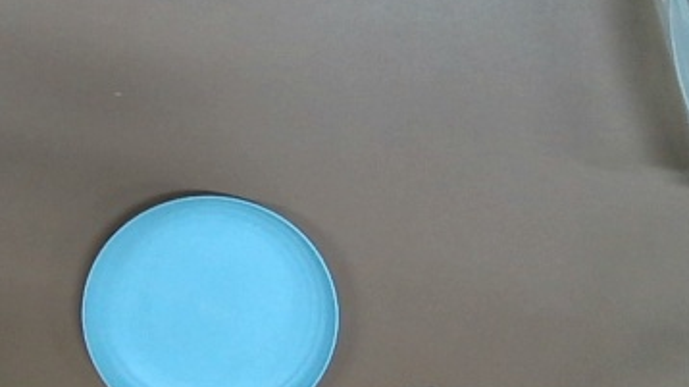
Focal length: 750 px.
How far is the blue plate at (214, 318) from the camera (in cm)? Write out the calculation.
True size ≈ 20.5 cm
Opposite edges: (81, 315), (339, 315)
Apparent size = 339 − 81 = 258 px
Depth = focal length × true size / apparent size = 750 × 20.5 / 258 = 59.6 cm
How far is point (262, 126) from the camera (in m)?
0.577
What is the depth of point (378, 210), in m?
0.587
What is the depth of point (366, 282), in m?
0.597
